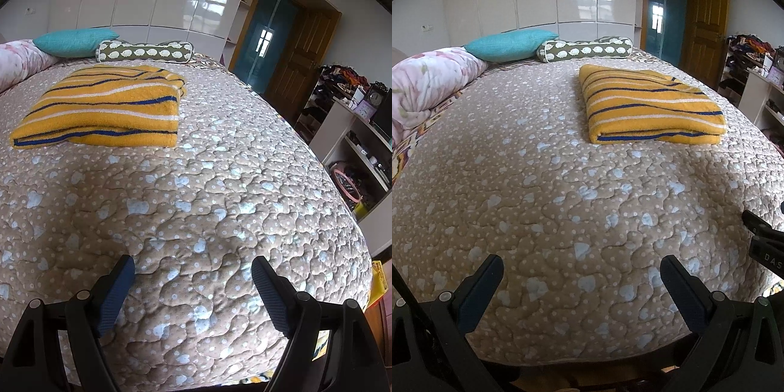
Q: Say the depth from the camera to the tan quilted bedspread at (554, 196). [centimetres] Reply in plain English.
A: Depth: 17.9 centimetres.
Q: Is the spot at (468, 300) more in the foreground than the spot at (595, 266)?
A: yes
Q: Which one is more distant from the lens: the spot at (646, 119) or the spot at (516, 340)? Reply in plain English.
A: The spot at (646, 119) lies farther out.
